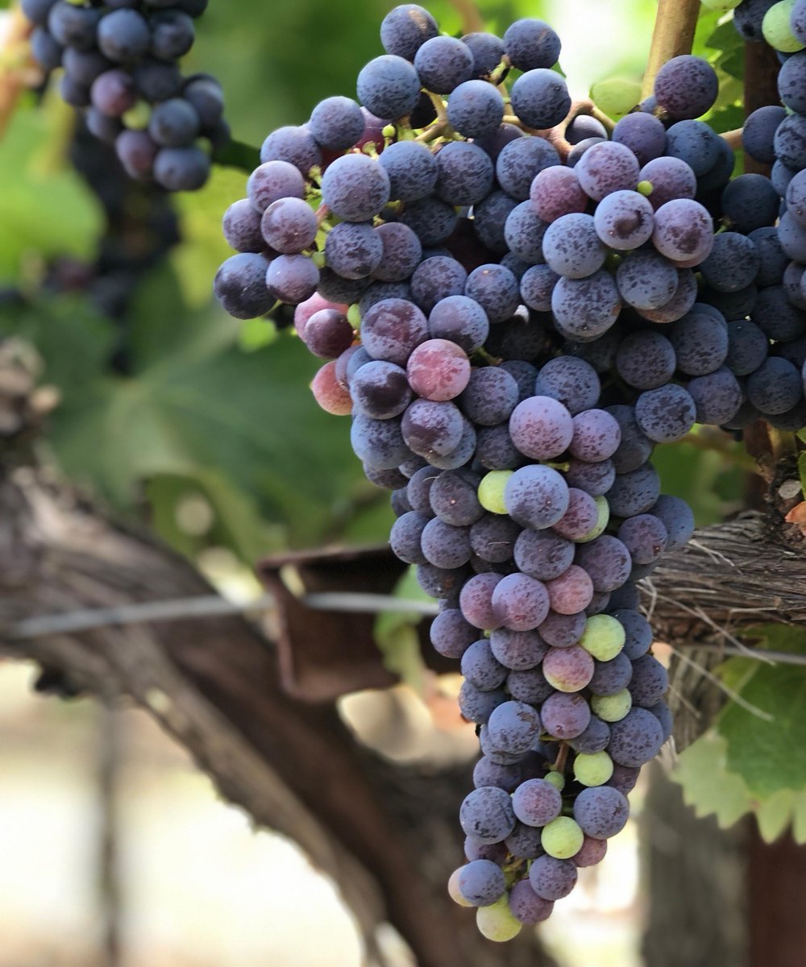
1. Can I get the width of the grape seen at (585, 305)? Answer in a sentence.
That'd be about 1.4 centimeters.
